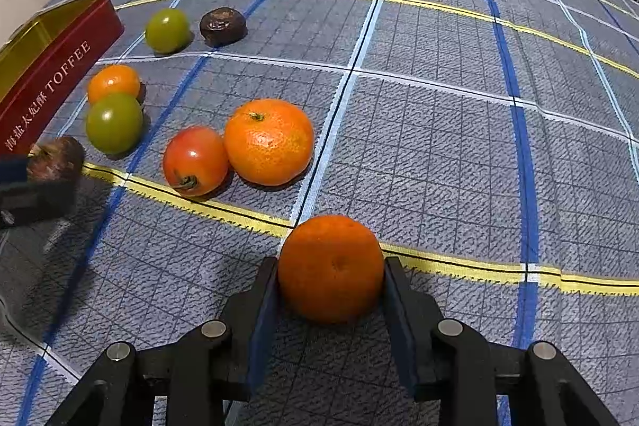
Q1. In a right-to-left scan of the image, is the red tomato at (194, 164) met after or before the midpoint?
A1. after

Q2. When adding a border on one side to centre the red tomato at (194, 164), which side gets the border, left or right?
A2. left

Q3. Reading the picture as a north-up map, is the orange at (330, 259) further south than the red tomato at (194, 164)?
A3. yes

